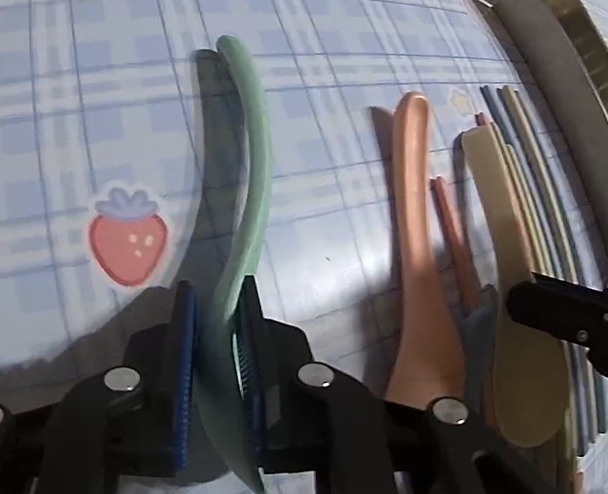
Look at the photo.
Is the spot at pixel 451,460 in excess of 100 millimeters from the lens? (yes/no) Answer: no
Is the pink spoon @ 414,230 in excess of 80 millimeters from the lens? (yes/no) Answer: yes
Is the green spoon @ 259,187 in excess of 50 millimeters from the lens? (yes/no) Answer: yes
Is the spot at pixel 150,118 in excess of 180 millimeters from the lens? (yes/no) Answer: no
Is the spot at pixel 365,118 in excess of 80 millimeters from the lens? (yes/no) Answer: yes
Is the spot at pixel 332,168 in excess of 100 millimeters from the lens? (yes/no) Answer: yes
